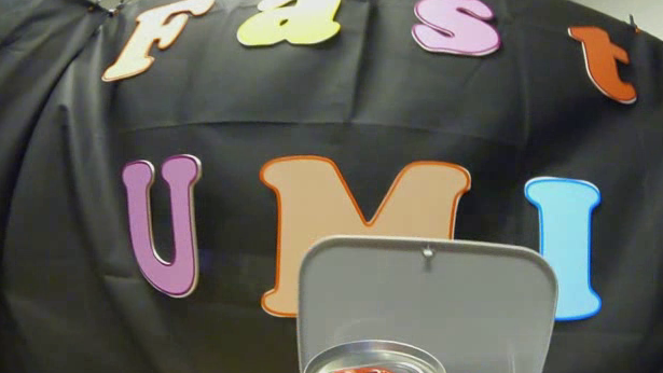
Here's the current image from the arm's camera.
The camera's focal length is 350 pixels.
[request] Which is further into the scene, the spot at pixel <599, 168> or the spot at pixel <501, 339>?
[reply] The spot at pixel <599, 168>
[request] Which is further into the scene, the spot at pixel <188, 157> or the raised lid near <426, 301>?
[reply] The spot at pixel <188, 157>
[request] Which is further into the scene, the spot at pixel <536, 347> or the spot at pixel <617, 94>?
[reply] The spot at pixel <617, 94>
